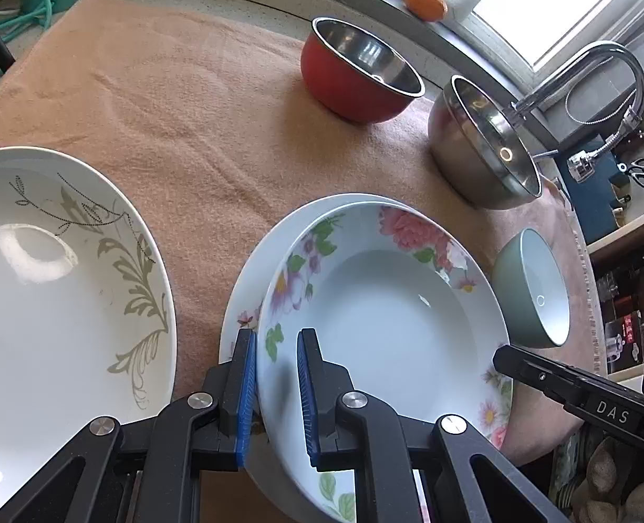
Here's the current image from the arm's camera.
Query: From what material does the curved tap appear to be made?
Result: Shiny metal, possibly chrome-plated.
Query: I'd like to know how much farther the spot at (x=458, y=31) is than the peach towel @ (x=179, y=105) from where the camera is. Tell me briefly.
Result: About 12.2 inches.
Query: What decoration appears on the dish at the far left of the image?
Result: It bears a leafy sprig design in muted green and brown tones.
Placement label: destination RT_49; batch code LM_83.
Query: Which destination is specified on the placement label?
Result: RT_49
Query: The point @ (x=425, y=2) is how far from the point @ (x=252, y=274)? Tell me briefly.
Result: ~20.6 inches
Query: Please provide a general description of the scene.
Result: Several plates and bowls are arranged on a brown covering beside a window and a curved metal tap. A black gripper with blue pads on its fingers extends into view from the bottom of the image, over the dishes. Shelves holding assorted objects are visible at the right.
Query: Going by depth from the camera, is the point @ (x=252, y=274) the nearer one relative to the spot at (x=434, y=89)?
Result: Yes.
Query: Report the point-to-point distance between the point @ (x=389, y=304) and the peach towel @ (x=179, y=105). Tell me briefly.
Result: Looks like 7.5 inches.
